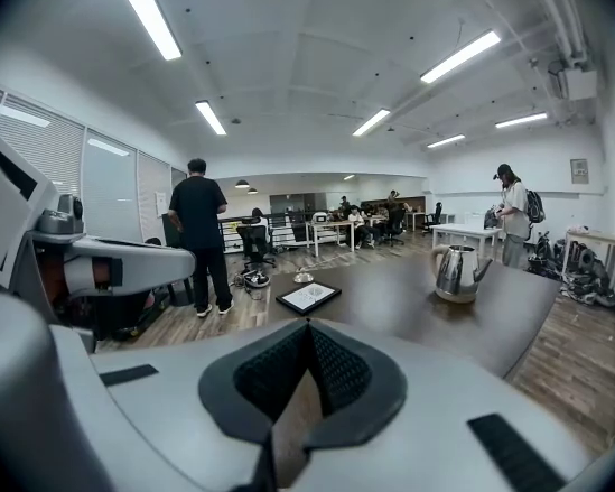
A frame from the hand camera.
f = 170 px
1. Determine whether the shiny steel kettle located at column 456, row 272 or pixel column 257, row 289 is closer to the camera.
shiny steel kettle located at column 456, row 272
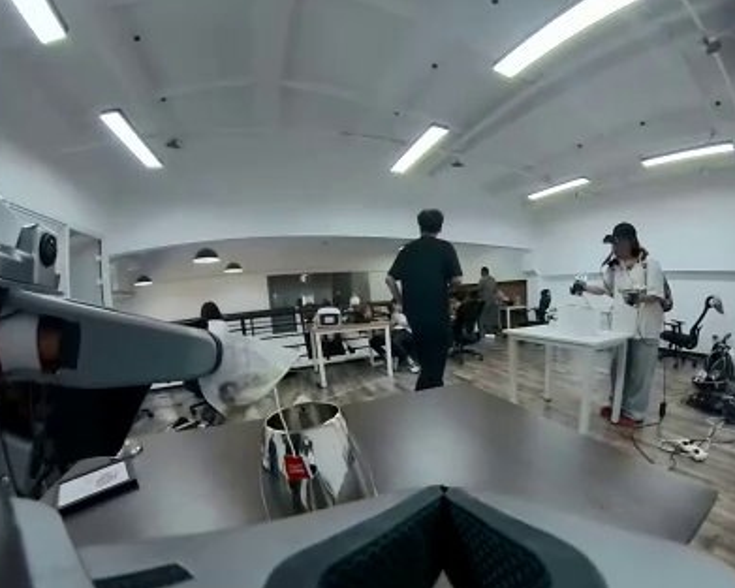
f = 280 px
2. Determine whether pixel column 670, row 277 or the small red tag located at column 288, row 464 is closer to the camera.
small red tag located at column 288, row 464
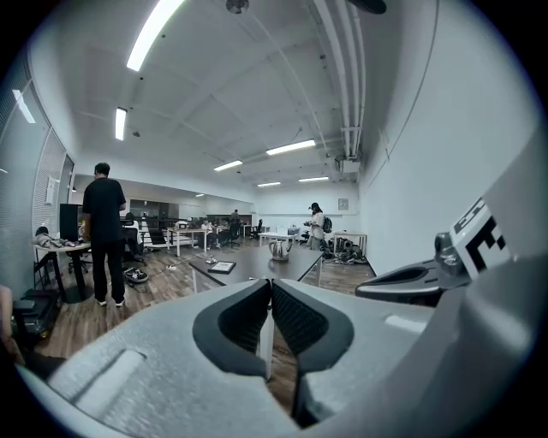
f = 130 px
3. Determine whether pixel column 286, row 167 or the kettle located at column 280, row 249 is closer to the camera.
kettle located at column 280, row 249
